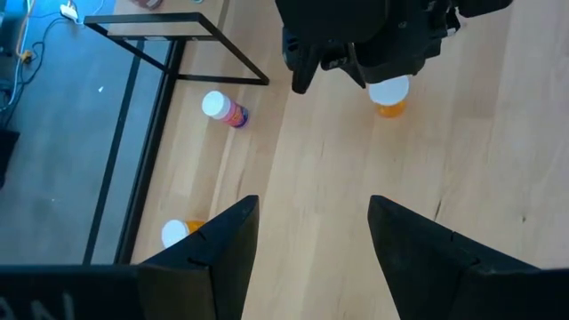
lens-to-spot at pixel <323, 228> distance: 430 mm.
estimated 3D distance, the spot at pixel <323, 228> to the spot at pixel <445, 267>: 376 mm.
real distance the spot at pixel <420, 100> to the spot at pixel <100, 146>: 1897 mm.
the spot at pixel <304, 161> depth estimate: 453 mm.
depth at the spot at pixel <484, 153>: 369 mm.
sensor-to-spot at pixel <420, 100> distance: 391 mm.
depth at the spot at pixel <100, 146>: 1750 mm.
